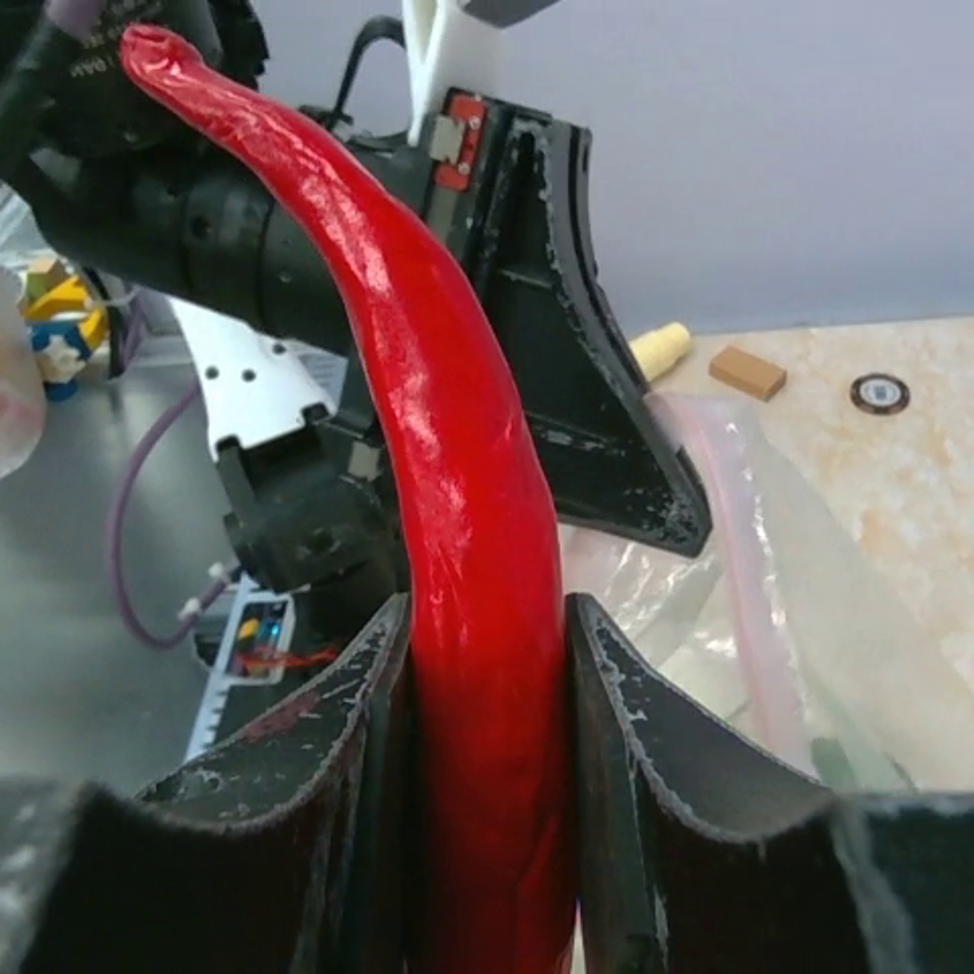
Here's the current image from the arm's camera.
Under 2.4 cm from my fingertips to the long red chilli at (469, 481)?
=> No
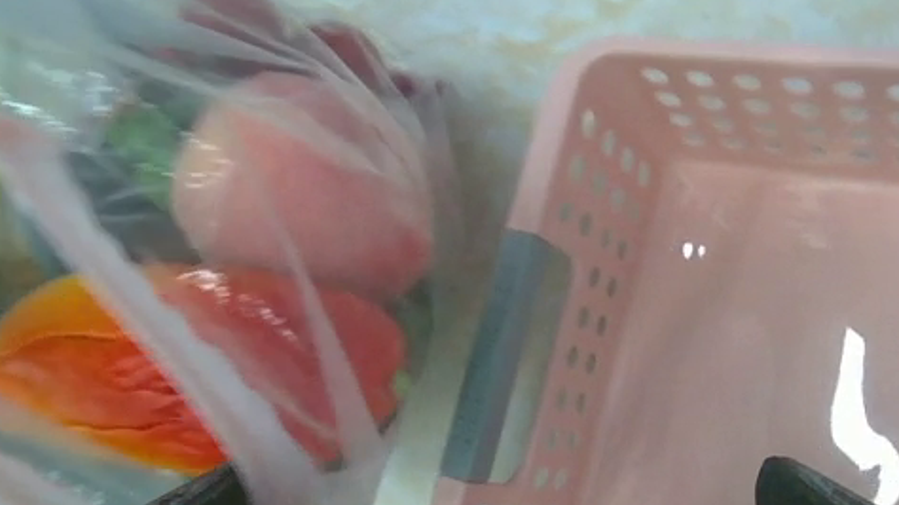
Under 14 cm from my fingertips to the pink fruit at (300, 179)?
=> Yes
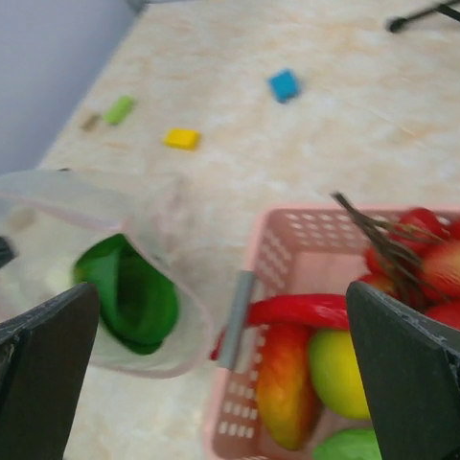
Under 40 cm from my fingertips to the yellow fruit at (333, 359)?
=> Yes
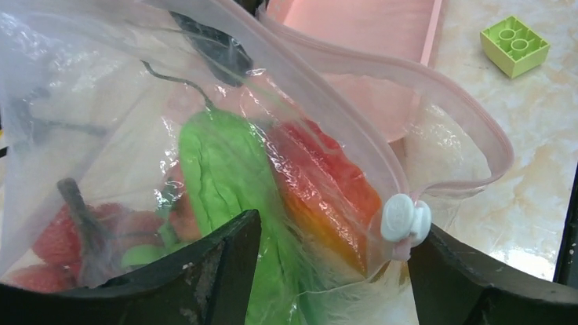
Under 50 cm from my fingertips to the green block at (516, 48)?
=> Yes
